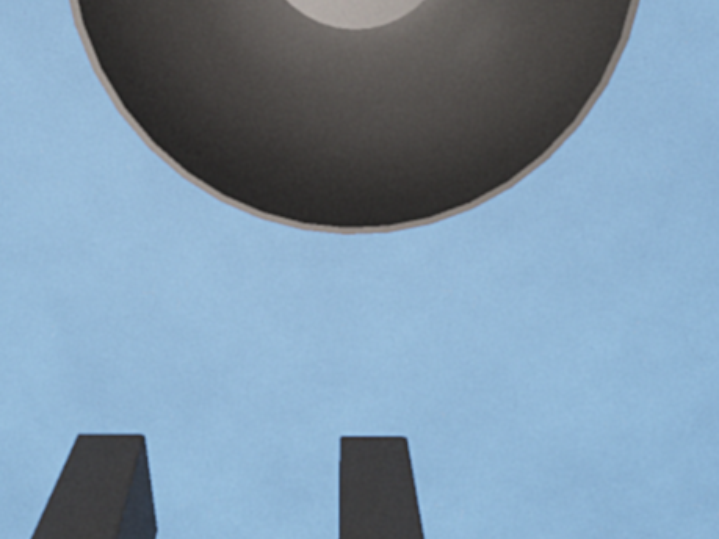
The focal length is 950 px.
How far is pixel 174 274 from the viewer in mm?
475

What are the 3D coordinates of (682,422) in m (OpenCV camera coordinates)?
(0.177, 0.084, 0.522)

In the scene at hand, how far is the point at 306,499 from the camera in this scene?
55.7 centimetres

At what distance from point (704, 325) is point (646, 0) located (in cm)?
17.4

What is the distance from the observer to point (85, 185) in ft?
1.47

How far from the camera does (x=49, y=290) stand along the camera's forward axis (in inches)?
18.92

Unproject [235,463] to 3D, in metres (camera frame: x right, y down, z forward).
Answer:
(-0.071, 0.112, 0.542)

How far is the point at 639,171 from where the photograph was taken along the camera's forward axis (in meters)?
0.44

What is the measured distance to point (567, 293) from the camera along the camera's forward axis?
0.48 metres

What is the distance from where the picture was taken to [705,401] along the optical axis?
0.51 metres

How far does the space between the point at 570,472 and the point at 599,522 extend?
0.05m

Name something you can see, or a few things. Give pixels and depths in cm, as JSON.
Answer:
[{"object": "bowl", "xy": [354, 58], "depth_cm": 40.8}]

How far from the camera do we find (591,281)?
1.556 ft

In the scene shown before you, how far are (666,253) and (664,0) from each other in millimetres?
124
